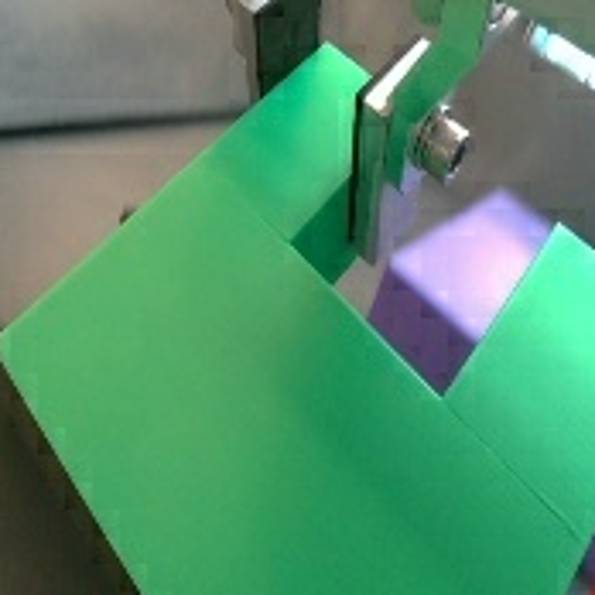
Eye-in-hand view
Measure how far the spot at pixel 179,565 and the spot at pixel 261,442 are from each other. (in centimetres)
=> about 2.1 centimetres
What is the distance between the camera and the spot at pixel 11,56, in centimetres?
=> about 36.1 centimetres
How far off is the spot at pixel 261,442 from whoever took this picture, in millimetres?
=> about 96 millimetres
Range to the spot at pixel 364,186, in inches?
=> about 4.9 inches
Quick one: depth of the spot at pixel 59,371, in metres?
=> about 0.103 metres
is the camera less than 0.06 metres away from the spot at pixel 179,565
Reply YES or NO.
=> NO
